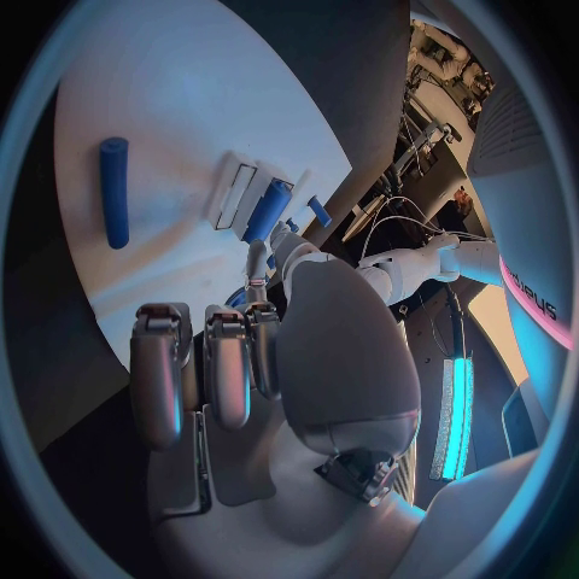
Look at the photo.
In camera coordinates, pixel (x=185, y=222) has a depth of 0.112 m.
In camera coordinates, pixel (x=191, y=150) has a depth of 0.075 m.
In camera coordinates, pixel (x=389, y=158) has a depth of 0.427 m.
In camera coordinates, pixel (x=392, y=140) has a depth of 0.311 m.
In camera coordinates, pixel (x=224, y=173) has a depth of 0.105 m.
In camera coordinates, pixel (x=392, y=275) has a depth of 0.338 m.
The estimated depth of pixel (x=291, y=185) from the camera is 0.150 m.
